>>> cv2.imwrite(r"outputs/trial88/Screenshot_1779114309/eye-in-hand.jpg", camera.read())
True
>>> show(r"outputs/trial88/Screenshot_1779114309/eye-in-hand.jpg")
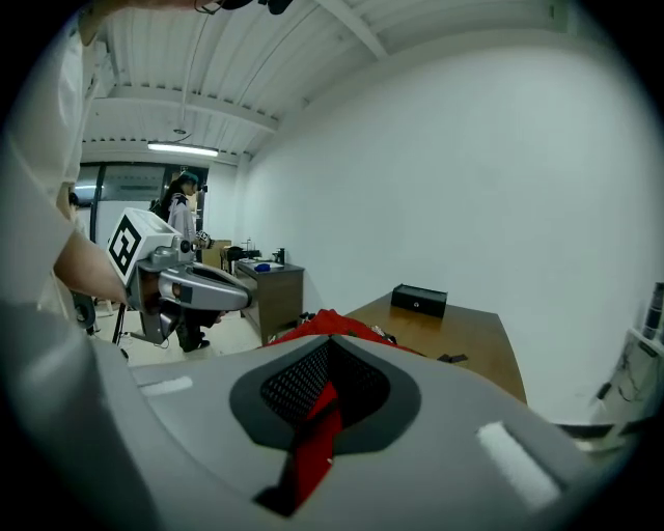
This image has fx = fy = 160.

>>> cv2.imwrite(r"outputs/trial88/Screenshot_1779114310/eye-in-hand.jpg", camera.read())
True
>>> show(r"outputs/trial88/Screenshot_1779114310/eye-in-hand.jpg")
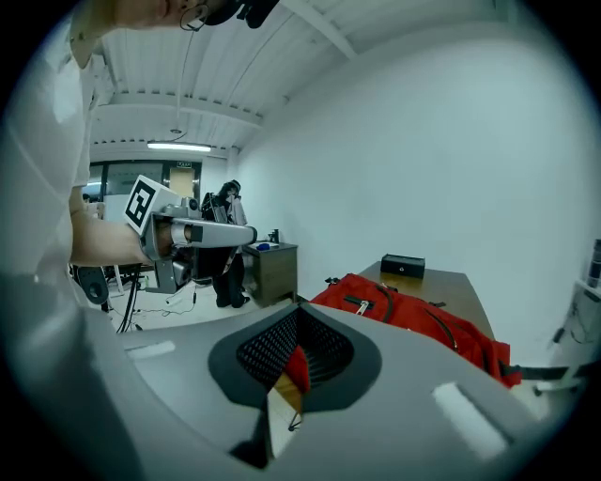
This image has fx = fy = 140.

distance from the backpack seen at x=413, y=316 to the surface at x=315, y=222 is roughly 1.23 m
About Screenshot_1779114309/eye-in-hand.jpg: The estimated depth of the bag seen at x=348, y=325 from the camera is 0.29 m.
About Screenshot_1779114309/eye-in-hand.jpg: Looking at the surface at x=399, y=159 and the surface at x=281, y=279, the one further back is the surface at x=281, y=279.
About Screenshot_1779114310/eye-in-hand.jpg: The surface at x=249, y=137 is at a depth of 2.48 m.
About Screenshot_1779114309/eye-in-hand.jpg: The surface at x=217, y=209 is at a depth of 2.95 m.
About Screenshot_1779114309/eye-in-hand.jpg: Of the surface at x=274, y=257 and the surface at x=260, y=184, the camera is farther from the surface at x=260, y=184.
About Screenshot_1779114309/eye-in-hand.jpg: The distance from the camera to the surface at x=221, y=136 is 2.08 m.
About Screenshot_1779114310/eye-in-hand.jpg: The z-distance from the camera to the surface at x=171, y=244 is 0.15 m.
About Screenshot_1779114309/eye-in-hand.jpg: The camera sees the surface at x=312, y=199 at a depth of 1.40 m.
